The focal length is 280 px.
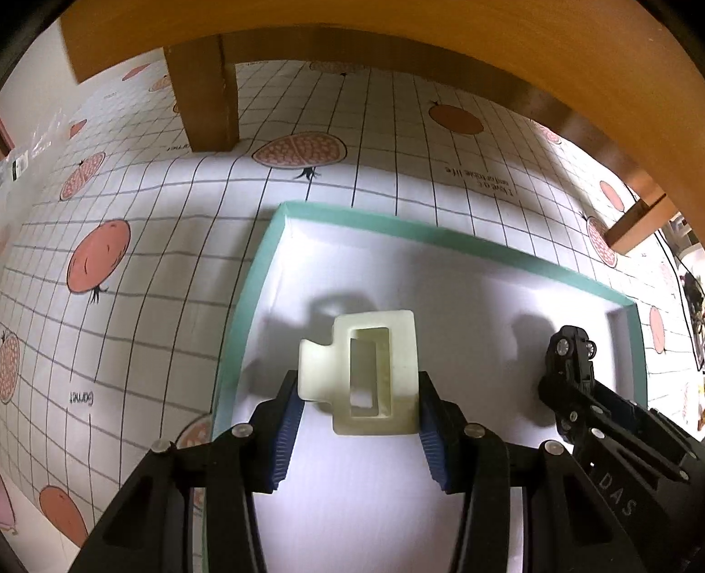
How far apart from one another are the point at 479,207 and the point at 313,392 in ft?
0.60

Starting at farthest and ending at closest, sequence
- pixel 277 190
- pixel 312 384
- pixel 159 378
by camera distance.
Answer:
pixel 277 190
pixel 159 378
pixel 312 384

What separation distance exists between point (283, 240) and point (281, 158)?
0.270 feet

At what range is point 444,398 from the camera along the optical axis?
0.437ft

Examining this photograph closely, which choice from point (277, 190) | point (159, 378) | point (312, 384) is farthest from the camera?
point (277, 190)

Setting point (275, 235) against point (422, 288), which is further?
point (422, 288)

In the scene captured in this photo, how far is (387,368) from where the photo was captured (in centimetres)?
10.8

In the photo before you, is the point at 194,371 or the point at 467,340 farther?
the point at 467,340

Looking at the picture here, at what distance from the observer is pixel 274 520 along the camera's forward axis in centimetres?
9.8

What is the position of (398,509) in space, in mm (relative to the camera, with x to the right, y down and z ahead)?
(23, 111, 106)

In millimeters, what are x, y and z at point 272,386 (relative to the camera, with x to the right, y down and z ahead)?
(-39, 48, 127)

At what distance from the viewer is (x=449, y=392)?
13.5 centimetres

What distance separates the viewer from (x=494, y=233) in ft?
0.62

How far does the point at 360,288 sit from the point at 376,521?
4.96 inches

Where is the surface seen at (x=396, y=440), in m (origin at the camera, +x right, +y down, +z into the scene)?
(0.022, 0.076, 0.122)

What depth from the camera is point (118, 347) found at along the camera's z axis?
12.3 cm

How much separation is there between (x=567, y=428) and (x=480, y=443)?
0.10 metres

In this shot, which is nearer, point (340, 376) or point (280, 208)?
point (340, 376)

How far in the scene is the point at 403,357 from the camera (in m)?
0.10

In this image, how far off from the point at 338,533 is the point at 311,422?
0.06 meters

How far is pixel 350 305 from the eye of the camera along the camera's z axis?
0.485 ft

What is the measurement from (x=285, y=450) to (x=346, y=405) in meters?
0.03

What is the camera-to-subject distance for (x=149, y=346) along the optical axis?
12.7 cm
